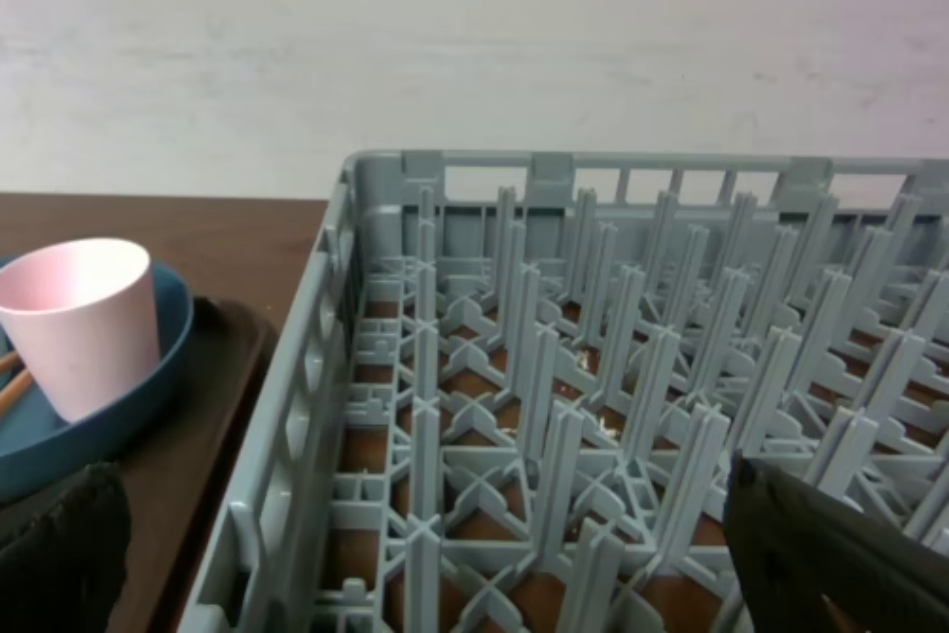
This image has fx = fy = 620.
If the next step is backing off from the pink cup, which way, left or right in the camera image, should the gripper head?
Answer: right
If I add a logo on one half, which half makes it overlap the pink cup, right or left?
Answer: left
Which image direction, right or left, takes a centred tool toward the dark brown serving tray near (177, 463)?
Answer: left
